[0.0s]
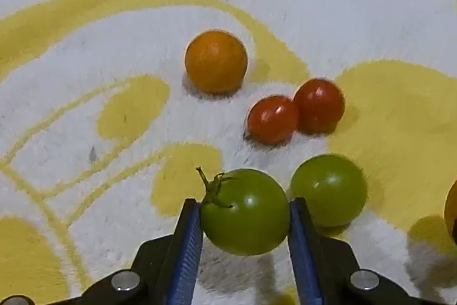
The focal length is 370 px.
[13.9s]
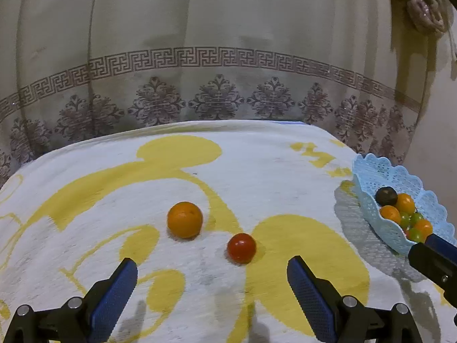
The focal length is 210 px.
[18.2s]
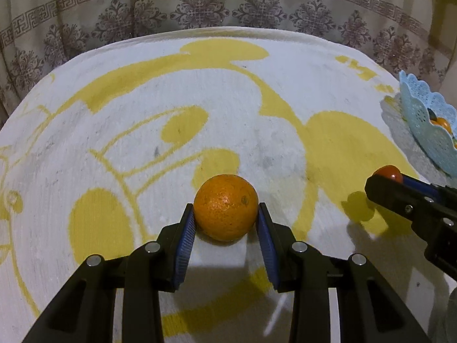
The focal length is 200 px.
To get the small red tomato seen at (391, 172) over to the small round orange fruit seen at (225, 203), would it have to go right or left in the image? left
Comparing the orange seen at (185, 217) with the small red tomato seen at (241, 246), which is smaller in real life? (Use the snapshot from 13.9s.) the small red tomato
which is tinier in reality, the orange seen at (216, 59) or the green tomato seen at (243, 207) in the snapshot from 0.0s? the green tomato
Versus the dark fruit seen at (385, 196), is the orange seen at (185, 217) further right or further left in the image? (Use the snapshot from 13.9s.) left
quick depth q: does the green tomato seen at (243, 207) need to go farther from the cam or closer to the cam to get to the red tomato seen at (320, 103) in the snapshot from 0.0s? farther
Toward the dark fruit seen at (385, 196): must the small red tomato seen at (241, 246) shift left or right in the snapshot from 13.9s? right
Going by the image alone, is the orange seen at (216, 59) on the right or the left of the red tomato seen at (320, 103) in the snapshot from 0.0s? left
